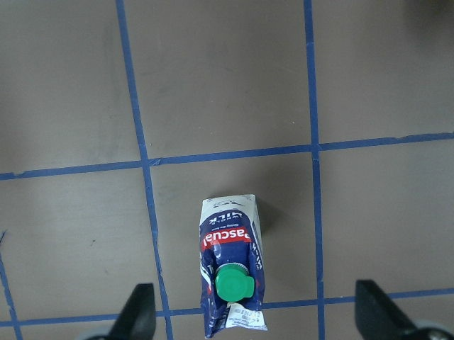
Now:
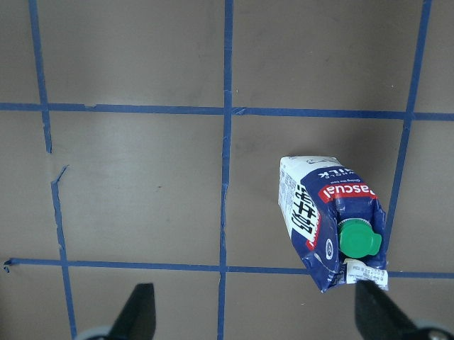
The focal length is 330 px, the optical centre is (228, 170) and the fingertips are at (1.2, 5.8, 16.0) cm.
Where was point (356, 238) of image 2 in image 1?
[230, 283]
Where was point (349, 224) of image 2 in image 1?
[223, 269]
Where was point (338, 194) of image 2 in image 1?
[214, 241]
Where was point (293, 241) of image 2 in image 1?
[201, 286]
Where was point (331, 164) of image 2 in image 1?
[228, 207]
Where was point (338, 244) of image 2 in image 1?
[214, 290]
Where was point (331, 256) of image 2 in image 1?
[212, 301]
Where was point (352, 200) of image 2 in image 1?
[227, 246]
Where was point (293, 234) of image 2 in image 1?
[201, 278]
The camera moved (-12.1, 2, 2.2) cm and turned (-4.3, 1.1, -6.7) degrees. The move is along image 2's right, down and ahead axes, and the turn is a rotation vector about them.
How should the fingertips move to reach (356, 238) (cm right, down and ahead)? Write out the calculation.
In image 1: (230, 283)
Lens distortion: small
With the camera's turn undone = (230, 283) rotated by (4.3, -1.1, 6.7) degrees = (212, 255)
Parallax in x = 212 - 356 = -144 px
Pixels from centre = 212 - 228 = -16 px
Depth = (focal length * move right - pixels from centre * move ahead) / parallax = (330 * (-12.1) - (-16) * 2.2) / (-144) = (-3993 - (-35.2)) / (-144) = -3957.8 / (-144) = 27.5 cm
Right of the camera = (x - centre x) * depth / focal length = (356 - 228) * 27.5 / 330 = 10.7 cm
Down from the camera = (y - centre y) * depth / focal length = (238 - 170) * 27.5 / 330 = 5.7 cm
Offset = (right, down, depth) - fingertips = (10.7, 5.7, 27.5) - (1.2, 5.8, 16.0) = (9.5, -0.1, 11.5) cm
Between the fingers? no
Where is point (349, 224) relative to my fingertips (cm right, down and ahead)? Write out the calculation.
In image 1: (223, 269)
Lens distortion: small
With the camera's turn undone = (223, 269) rotated by (4.3, -1.1, 6.7) degrees = (207, 241)
Parallax in x = 207 - 349 = -142 px
Pixels from centre = 207 - 228 = -21 px
Depth = (focal length * move right - pixels from centre * move ahead) / parallax = (330 * (-12.1) - (-21) * 2.2) / (-142) = (-3993 - (-46.2)) / (-142) = -3946.8 / (-142) = 27.8 cm
Right of the camera = (x - centre x) * depth / focal length = (349 - 228) * 27.8 / 330 = 10.2 cm
Down from the camera = (y - centre y) * depth / focal length = (224 - 170) * 27.8 / 330 = 4.5 cm
Offset = (right, down, depth) - fingertips = (10.2, 4.5, 27.8) - (1.2, 5.8, 16.0) = (9.0, -1.3, 11.8) cm
Between the fingers? no
